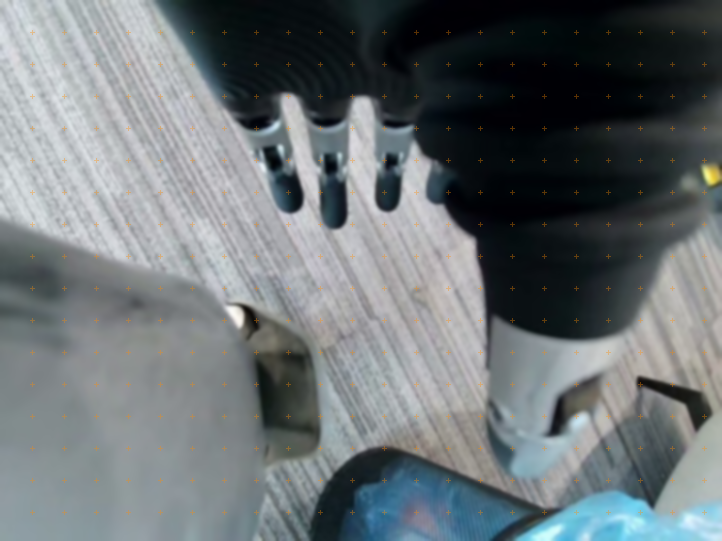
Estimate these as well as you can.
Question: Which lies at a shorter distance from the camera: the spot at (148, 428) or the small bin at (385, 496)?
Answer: The spot at (148, 428)

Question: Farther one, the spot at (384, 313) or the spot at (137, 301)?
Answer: The spot at (384, 313)

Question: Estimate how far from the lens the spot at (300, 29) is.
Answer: Roughly 53 mm

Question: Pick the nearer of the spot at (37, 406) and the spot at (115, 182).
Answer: The spot at (37, 406)

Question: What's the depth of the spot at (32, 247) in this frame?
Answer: Roughly 93 mm

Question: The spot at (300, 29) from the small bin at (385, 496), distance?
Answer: Roughly 369 mm

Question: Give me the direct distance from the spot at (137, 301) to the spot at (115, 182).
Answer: Roughly 308 mm

